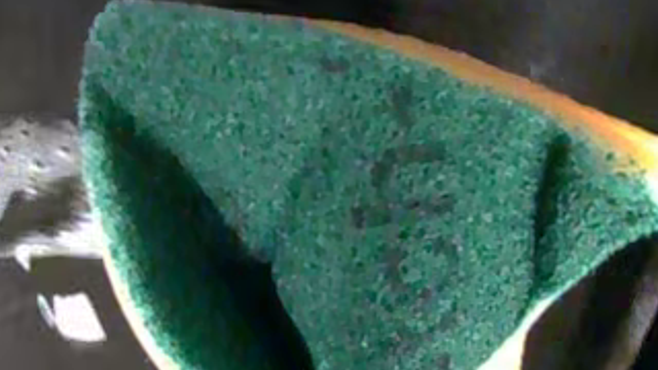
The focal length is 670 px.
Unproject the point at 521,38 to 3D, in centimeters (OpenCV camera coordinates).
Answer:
(3.2, -2.4, 11.1)

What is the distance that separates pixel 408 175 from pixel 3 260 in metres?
0.078

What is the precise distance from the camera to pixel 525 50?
0.111 metres

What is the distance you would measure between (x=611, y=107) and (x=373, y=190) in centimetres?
5.3

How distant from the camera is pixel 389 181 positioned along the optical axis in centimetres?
8.4

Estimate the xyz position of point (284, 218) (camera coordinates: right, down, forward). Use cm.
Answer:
(-0.6, 0.5, 8.9)

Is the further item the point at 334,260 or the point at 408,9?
the point at 408,9

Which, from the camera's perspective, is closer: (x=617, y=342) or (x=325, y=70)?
(x=325, y=70)

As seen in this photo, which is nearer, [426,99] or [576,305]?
[426,99]

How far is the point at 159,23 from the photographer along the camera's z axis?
0.090 m

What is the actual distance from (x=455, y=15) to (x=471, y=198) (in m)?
0.040

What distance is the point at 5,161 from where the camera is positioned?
11.6cm

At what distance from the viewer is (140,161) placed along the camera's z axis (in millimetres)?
91

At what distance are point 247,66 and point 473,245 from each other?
3.7 centimetres

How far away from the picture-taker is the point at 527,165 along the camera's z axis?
0.083 m

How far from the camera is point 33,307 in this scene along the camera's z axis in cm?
12.2

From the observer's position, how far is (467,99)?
0.083m

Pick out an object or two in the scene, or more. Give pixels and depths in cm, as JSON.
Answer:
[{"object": "folded green-and-yellow sponge", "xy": [367, 233], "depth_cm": 8.5}]
